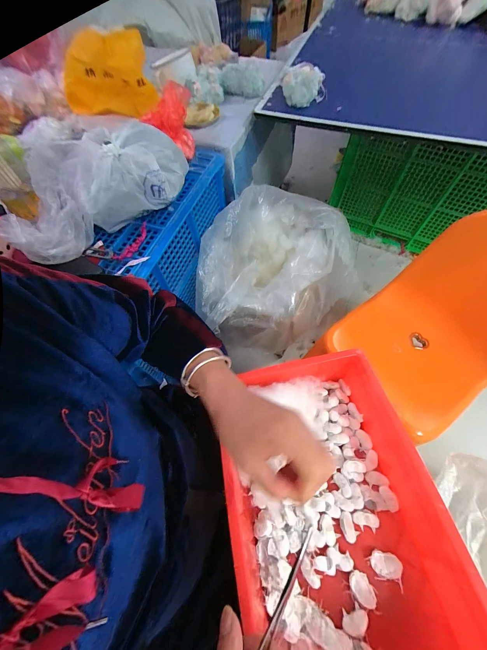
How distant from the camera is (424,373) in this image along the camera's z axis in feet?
2.04

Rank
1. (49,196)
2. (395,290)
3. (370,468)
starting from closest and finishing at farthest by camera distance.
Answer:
1. (370,468)
2. (49,196)
3. (395,290)

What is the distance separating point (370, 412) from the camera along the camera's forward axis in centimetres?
40.2

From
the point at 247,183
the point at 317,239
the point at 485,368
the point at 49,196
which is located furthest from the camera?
the point at 247,183

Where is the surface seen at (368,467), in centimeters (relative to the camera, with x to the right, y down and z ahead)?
(19.6, 22.3, 38.5)

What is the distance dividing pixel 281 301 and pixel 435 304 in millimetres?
385

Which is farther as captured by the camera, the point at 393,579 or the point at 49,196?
the point at 49,196

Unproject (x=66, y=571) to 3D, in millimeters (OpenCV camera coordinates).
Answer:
(-136, 189, 189)

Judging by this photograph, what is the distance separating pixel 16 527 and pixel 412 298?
31.45 inches

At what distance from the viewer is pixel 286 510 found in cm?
35.0

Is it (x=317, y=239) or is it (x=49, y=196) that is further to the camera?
(x=317, y=239)

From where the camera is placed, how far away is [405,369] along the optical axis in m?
0.64

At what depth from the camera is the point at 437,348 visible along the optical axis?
0.63 m

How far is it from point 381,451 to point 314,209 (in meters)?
0.66

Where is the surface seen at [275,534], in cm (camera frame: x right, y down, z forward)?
(4.5, 28.9, 33.9)

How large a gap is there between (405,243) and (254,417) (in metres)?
1.25

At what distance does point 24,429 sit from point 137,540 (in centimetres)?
16.6

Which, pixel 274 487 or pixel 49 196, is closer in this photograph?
pixel 274 487

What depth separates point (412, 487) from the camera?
0.34 metres

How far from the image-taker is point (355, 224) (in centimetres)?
121.1

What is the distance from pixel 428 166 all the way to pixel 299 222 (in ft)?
1.91

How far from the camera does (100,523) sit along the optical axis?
214 mm

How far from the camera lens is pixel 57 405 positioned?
0.700 ft
